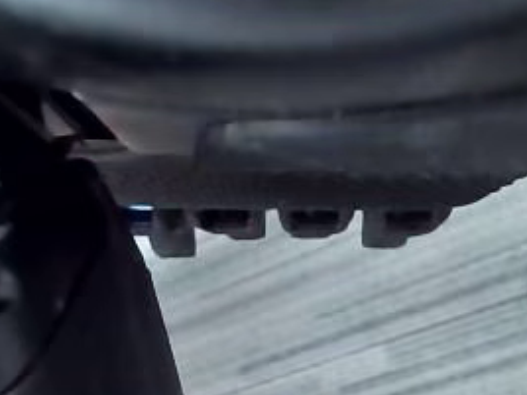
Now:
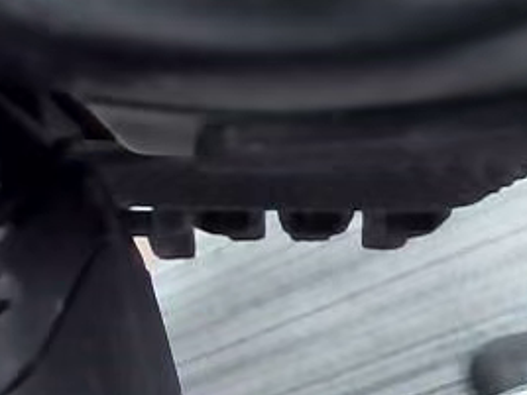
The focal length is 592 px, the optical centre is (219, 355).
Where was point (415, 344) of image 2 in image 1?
[488, 252]
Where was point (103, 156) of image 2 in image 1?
on the gripper
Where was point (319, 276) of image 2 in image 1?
hidden
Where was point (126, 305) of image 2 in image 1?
on the gripper
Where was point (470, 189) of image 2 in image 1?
on the gripper
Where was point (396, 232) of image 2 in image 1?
on the gripper
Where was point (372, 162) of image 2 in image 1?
on the gripper
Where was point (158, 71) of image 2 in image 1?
on the gripper
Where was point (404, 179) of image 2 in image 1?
on the gripper
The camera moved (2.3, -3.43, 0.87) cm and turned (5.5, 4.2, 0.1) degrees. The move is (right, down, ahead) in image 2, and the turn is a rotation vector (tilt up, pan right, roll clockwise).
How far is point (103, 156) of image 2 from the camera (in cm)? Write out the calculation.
In image 1: it moves with the camera, so can't triangulate
Depth by eye ~ 6.5 cm
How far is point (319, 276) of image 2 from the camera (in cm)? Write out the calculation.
In image 1: hidden, so can't triangulate
Depth by eye ~ 64.9 cm
